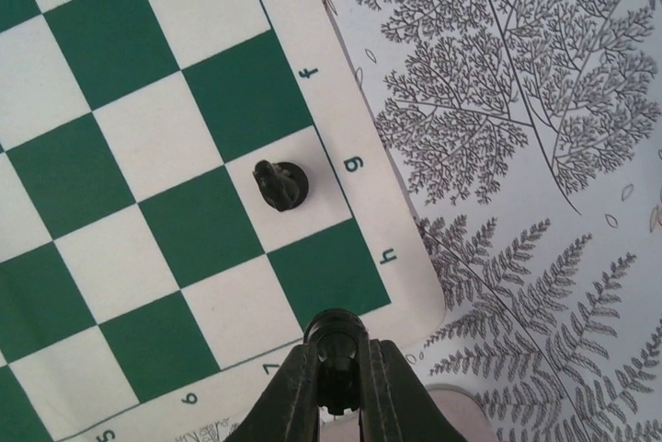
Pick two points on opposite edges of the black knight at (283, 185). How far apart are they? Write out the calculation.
True size ~ 1.6 cm
Edges: (274, 163), (293, 208)
Size in pixels = sqrt((293 - 274)**2 + (208 - 163)**2) = 49 px
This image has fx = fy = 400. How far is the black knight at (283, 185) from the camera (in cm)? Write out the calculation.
Depth = focal length * true size / size in pixels = 400 * 1.6 / 49 = 13.1 cm
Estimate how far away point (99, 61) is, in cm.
14.3
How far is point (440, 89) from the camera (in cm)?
14.6
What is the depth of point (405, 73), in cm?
14.5
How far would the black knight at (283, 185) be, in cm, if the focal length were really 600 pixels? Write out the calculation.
Depth = focal length * true size / size in pixels = 600 * 1.6 / 49 = 19.6 cm
